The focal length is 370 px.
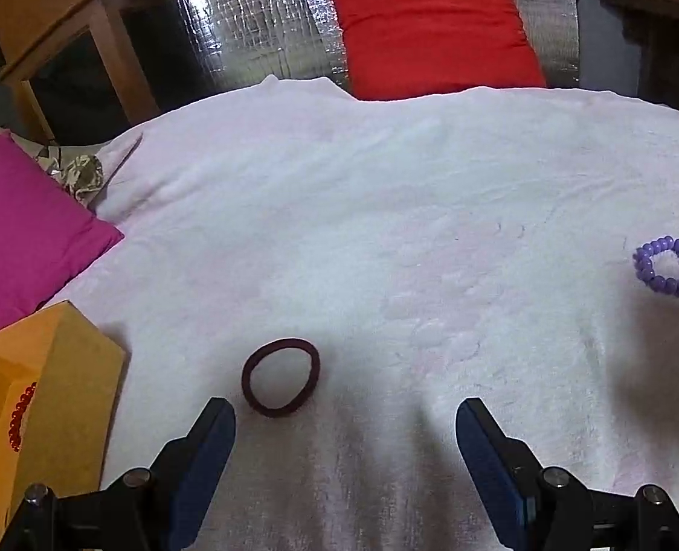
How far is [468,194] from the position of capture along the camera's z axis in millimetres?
279

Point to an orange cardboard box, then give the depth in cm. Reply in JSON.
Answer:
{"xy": [40, 417], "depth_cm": 13.8}

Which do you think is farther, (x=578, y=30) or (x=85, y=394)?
(x=578, y=30)

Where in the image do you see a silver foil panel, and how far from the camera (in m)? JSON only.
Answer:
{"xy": [246, 14], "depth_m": 0.742}

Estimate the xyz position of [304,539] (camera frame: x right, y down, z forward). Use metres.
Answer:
(-0.016, 0.112, 0.129)

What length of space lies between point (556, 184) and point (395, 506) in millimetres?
272

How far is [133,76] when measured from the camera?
2.183 ft

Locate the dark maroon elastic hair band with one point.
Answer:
(281,375)

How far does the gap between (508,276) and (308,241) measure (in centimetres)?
15.0

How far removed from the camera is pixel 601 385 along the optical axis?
0.14 meters

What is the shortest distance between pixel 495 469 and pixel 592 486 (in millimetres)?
86

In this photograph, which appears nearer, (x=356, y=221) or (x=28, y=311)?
(x=356, y=221)

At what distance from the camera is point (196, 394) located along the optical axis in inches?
7.99

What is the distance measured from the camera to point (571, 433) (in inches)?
5.15

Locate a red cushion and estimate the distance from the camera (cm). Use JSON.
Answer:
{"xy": [431, 29], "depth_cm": 60.8}

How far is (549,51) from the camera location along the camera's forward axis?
69.8cm

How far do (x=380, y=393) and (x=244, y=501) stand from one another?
0.285 feet

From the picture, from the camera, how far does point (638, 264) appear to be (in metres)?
0.18

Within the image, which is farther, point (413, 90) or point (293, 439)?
point (413, 90)

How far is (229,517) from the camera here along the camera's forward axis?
142 mm

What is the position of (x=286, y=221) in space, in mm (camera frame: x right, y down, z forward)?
(-47, -48, 320)
